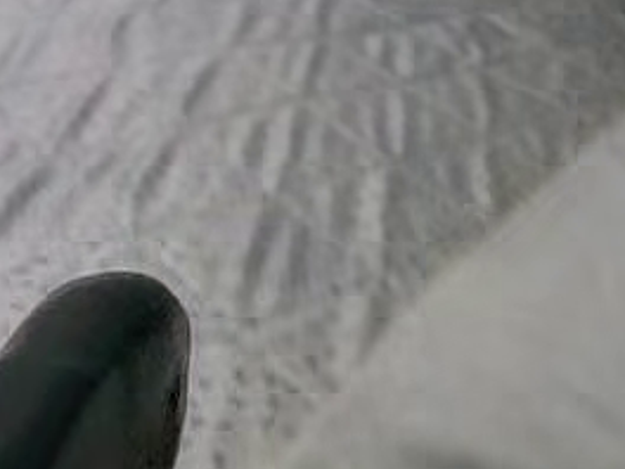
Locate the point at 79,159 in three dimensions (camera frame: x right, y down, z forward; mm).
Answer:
(-143, -46, 634)

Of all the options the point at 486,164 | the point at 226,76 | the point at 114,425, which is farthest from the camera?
the point at 226,76

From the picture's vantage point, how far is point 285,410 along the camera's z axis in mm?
470

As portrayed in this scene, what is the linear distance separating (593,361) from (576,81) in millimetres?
521

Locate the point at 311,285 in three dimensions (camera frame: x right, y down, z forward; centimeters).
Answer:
(0.2, 2.9, 55.2)

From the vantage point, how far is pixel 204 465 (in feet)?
1.439

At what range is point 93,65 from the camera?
2.433 ft

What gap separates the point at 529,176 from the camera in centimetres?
68.4

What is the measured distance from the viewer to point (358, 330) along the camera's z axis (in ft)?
1.721

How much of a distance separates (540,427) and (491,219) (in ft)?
0.975

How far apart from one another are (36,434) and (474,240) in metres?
0.553

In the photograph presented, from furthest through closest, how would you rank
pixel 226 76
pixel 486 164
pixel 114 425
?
1. pixel 226 76
2. pixel 486 164
3. pixel 114 425

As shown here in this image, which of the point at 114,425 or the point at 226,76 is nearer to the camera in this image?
the point at 114,425

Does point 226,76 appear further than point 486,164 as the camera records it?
Yes

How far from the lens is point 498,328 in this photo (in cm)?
37.2

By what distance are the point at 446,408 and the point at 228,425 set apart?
5.26 inches

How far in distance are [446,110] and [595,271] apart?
15.47 inches

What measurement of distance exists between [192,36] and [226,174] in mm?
204

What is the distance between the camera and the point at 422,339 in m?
0.384

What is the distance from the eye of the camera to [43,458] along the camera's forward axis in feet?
0.229

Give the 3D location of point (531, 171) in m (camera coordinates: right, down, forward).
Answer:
(0.162, -0.045, 0.691)

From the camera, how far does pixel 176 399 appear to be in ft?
0.327
